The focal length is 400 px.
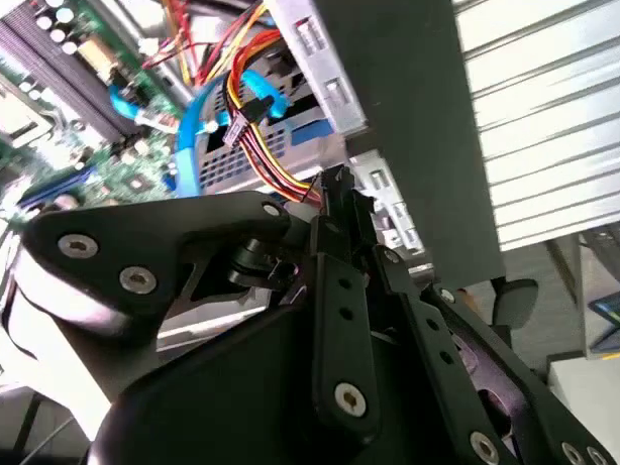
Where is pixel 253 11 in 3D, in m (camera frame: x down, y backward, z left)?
(-0.119, -0.212, 0.030)

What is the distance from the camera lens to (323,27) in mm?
123

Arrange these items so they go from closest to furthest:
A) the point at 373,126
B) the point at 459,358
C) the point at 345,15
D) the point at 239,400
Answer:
the point at 239,400, the point at 459,358, the point at 345,15, the point at 373,126

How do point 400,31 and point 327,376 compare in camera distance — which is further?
point 400,31

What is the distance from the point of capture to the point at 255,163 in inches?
6.22

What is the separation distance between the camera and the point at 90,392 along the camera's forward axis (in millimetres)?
67

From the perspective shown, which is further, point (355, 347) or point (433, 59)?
point (433, 59)

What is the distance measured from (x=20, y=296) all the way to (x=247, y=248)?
5.1 cm

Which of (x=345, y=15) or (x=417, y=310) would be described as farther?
(x=345, y=15)

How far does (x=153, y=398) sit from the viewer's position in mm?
57

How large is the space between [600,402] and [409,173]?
2.080 metres

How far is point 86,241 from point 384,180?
130 mm

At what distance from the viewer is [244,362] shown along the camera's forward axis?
0.227 ft

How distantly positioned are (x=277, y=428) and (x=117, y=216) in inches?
2.01

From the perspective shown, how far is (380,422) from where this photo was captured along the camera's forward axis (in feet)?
0.210

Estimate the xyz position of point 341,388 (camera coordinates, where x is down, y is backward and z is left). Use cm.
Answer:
(2.6, -6.5, -0.5)

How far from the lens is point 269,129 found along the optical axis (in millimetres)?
229

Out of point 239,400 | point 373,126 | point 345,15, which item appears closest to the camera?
point 239,400

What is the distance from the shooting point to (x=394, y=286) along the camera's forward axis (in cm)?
11.1

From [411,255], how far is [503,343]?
11.2 centimetres

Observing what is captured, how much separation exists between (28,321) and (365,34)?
114 mm

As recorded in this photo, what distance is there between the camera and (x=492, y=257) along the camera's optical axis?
217 mm

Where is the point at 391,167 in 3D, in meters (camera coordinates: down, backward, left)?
(-0.027, -0.166, -0.034)
